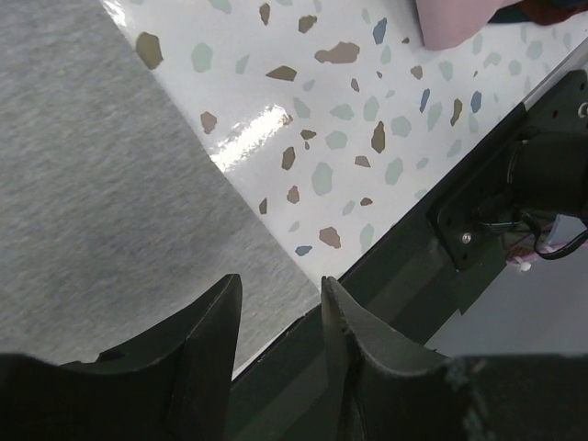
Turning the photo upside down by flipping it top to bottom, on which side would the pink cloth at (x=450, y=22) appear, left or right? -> right
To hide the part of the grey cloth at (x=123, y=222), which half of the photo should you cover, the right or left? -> left
